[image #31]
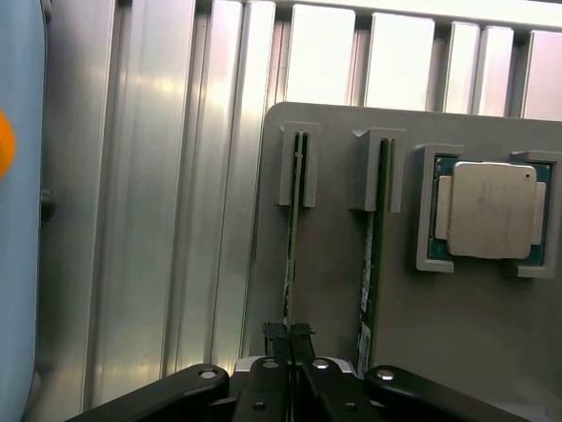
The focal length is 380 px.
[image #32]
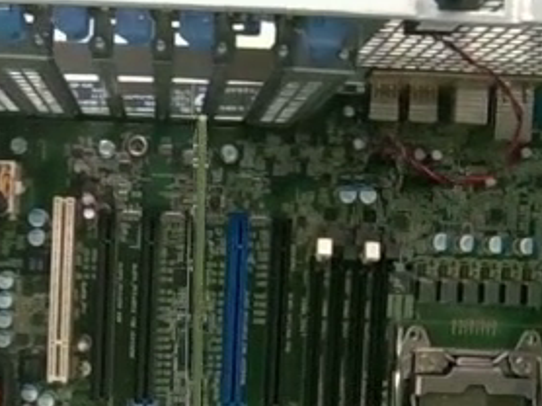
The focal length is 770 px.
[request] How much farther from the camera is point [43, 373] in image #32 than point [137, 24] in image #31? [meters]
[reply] 0.164 m.
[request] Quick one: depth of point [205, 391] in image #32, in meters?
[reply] 0.360 m.
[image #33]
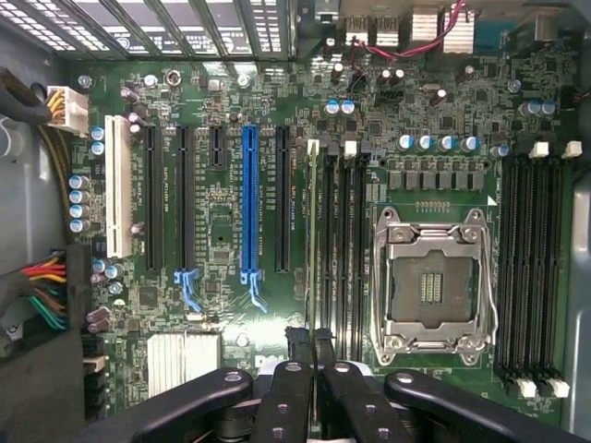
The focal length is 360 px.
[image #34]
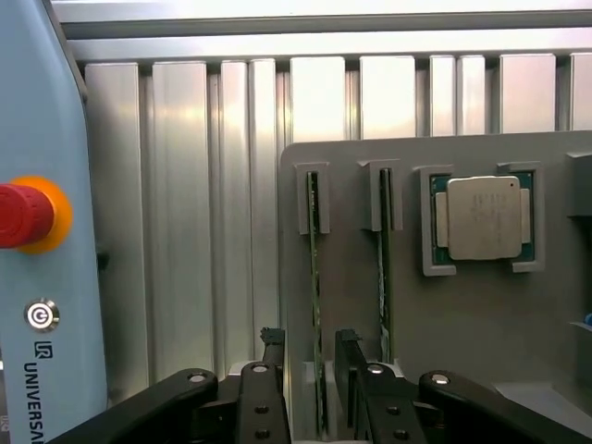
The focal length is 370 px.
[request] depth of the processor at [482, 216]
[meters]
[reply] 0.188 m.
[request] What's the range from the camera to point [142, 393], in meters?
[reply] 0.091 m.
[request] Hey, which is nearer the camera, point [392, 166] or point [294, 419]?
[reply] Point [392, 166].
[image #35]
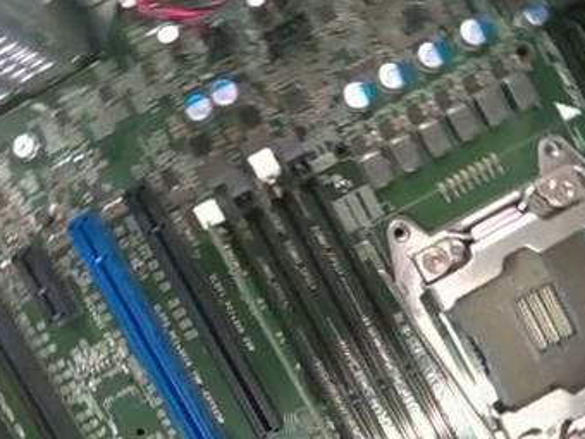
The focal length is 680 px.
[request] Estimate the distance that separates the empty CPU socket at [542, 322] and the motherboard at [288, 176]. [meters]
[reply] 0.095 m.
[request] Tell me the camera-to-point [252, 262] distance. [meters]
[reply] 0.220 m.
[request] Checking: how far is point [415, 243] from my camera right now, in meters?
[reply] 0.217 m.
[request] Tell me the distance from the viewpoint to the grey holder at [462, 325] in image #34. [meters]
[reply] 0.204 m.
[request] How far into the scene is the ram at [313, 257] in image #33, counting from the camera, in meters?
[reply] 0.231 m.
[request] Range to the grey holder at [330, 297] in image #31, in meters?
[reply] 0.183 m.
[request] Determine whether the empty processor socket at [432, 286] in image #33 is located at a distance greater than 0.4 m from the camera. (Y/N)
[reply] N.
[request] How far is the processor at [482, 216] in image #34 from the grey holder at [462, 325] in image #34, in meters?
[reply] 0.063 m.
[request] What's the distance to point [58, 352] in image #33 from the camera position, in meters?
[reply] 0.192 m.
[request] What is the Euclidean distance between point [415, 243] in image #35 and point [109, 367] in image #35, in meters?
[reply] 0.108 m.
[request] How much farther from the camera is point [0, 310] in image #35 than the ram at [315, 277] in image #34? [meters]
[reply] 0.029 m.
